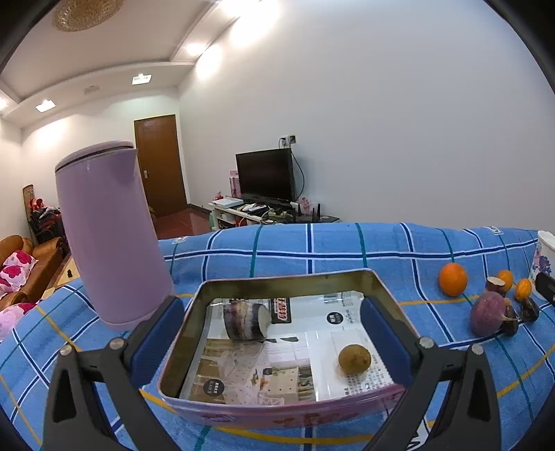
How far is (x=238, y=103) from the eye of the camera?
6.731 ft

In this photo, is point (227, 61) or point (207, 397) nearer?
point (207, 397)

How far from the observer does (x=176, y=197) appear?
403.5 centimetres

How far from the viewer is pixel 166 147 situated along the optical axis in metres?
3.634

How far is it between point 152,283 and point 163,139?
172.30 inches

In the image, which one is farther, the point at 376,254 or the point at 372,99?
the point at 372,99

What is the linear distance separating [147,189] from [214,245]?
4.152 meters

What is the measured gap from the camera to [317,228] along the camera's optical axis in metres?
0.324

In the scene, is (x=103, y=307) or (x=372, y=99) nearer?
(x=103, y=307)

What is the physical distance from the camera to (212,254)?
31.9 centimetres

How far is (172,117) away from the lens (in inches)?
138.63

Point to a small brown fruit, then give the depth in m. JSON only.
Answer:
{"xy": [354, 359], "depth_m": 0.147}

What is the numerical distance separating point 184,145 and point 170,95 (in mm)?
1245

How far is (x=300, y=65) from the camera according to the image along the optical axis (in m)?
1.307

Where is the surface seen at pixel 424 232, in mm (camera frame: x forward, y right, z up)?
(277, 244, 8)

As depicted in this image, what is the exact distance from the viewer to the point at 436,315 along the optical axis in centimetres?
18.7

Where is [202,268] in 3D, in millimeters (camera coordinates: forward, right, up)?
(311, -107, -48)

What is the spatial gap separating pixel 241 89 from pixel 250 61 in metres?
0.357

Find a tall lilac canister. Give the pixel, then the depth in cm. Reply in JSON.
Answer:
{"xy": [111, 232], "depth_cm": 18.8}

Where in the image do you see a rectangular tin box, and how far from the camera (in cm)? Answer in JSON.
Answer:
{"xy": [287, 281], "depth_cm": 23.7}
